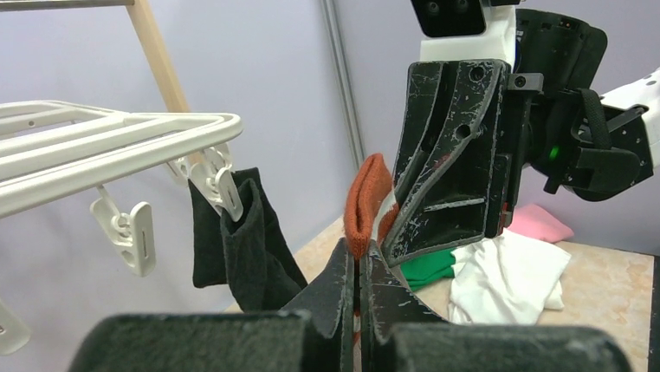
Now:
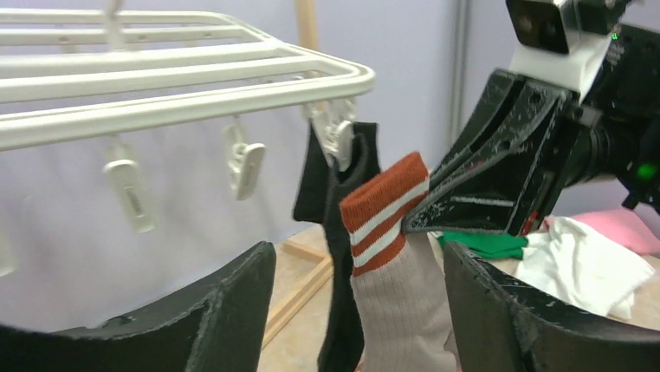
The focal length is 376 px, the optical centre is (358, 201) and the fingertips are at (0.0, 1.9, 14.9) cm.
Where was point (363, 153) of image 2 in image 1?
[254, 197]
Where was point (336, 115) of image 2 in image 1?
[212, 166]
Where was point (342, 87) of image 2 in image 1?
[207, 135]
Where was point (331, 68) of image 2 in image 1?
[193, 124]
